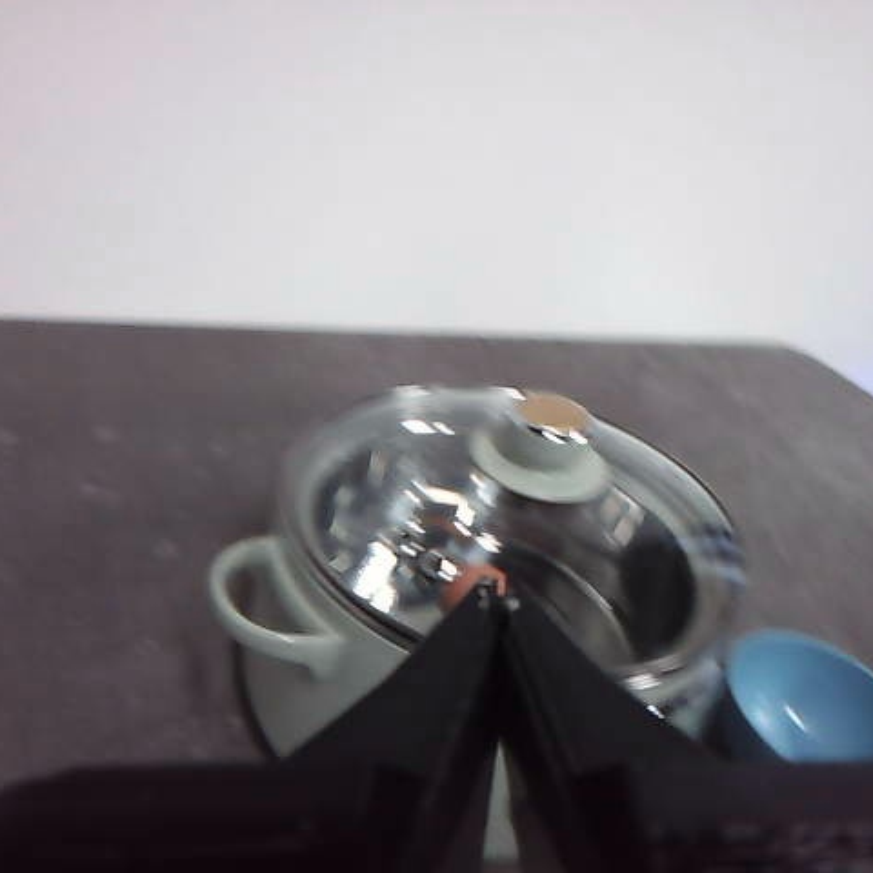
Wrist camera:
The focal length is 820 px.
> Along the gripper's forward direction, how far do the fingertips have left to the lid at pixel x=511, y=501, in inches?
9.6 inches ahead.
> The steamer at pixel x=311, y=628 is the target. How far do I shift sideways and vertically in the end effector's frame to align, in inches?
You'd move 3.1 inches left and 5.0 inches down.
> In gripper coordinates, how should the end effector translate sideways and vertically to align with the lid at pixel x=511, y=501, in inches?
Go 0.3 inches right and 3.8 inches down.
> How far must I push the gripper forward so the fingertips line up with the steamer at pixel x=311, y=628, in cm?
That'd be 18.5 centimeters.
